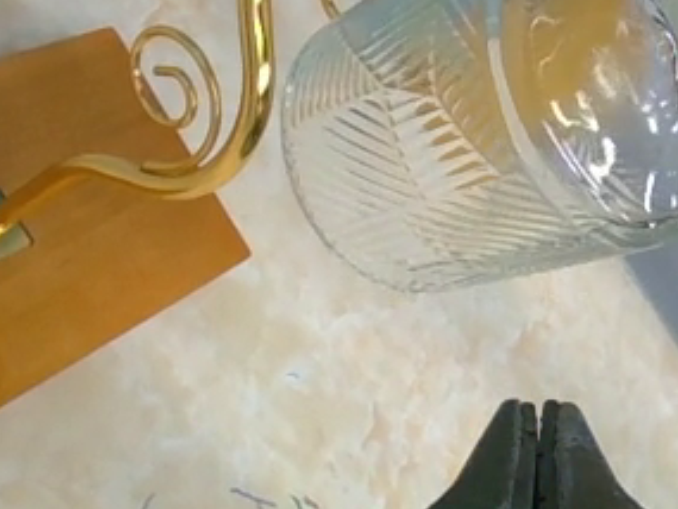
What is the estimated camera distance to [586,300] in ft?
2.333

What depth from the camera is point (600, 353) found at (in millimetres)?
698

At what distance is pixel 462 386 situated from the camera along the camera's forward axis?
59.4 cm

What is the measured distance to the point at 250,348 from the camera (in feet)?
1.664

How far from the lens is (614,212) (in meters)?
0.181

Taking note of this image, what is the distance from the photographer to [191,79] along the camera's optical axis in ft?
1.764

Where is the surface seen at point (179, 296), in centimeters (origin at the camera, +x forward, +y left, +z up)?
(46.7, 6.6, -1.9)

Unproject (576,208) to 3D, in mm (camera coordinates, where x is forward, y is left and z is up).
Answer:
(182, -43, 8)

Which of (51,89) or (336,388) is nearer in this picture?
(51,89)

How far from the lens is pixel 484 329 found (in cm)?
62.5

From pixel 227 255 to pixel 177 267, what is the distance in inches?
1.11

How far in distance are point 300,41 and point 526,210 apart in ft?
1.421

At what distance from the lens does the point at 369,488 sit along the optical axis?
1.715 ft

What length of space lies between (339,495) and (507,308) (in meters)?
0.193

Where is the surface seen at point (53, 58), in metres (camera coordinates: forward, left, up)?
(0.470, 0.118, 0.083)

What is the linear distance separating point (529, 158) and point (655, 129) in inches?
0.91

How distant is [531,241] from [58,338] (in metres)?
0.273

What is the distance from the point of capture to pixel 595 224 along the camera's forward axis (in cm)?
18.5

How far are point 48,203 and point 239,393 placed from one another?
121 millimetres
